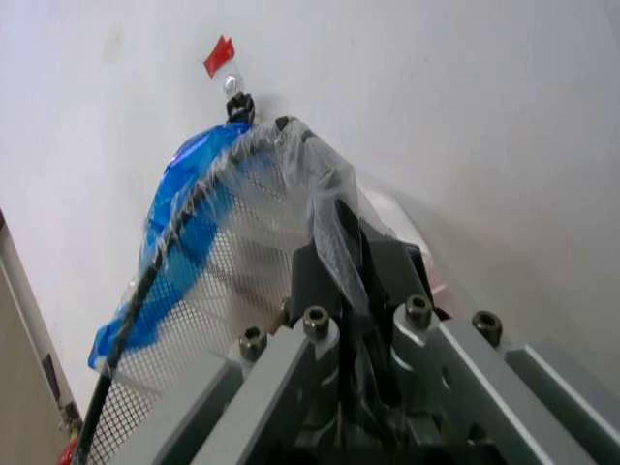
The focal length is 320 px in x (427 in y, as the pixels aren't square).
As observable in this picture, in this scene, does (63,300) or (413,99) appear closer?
(413,99)

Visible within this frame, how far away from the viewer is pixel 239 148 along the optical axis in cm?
17.5

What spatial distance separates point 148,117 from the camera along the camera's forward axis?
23.16 inches

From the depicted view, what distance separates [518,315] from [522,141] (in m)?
0.149

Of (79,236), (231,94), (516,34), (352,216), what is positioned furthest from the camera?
(79,236)

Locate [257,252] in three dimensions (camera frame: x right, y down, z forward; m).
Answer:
(-0.031, 0.009, 0.200)

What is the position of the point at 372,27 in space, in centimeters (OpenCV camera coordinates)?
(8.4, -19.6, 39.6)

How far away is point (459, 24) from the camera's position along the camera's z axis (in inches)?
13.98

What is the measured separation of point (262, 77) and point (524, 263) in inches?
15.48

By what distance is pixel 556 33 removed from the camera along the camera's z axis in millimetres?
319

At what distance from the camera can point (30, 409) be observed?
5.686ft

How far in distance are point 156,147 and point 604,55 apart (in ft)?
2.101

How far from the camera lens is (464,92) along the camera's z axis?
361 mm

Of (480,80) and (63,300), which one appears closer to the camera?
(480,80)

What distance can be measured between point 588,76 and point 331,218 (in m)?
0.352

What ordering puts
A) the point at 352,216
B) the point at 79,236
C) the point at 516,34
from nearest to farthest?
the point at 352,216, the point at 516,34, the point at 79,236

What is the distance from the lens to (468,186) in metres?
0.371

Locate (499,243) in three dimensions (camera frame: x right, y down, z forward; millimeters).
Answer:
(226, 8, 364)

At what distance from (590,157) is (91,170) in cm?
84.5

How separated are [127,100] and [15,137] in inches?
17.30

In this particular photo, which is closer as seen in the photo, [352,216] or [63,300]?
[352,216]

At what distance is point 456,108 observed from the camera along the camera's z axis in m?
0.367

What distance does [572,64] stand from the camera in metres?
0.317
